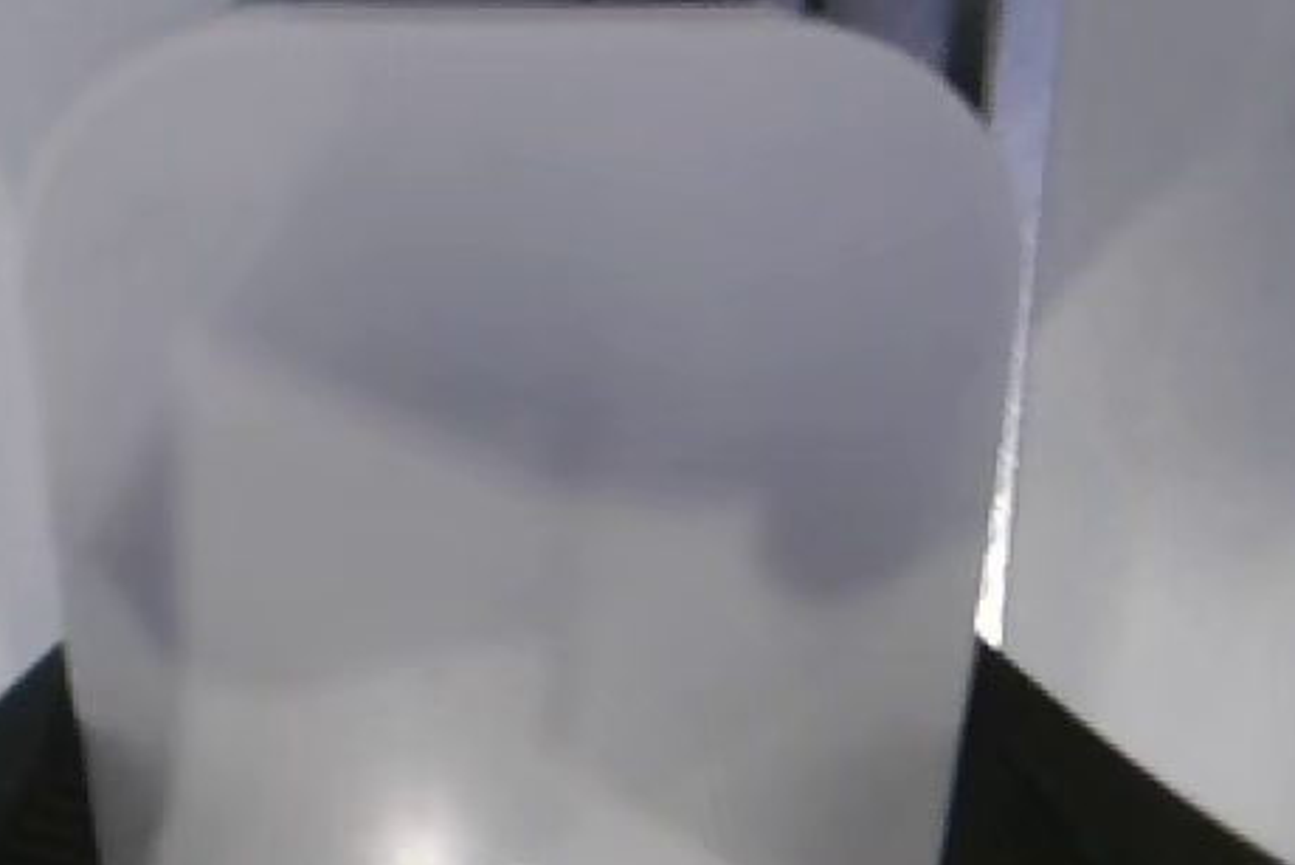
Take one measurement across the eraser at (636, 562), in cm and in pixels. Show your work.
True size ≈ 6.2 cm
Opposite edges: (63, 562), (975, 562)
Size in the image = 975 - 63 = 912 px
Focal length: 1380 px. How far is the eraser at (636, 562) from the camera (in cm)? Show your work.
Distance from the camera = focal length * true size / size in the image = 1380 * 6.2 / 912 = 9.4 cm
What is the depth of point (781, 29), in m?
0.083
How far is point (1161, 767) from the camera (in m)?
0.151
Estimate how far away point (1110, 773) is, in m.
0.087
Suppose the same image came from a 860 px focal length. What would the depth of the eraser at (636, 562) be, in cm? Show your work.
Distance from the camera = focal length * true size / size in the image = 860 * 6.2 / 912 = 5.8 cm
